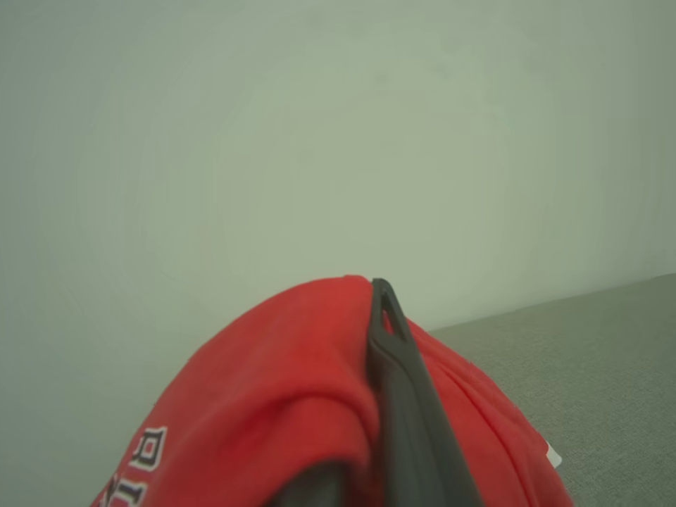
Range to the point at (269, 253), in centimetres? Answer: 48.8
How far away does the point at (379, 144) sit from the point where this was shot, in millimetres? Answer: 473
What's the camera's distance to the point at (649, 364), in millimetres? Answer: 344
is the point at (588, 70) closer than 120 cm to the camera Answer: Yes
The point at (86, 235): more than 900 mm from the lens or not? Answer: No
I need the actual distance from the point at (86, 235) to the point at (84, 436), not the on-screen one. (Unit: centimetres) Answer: 30.1
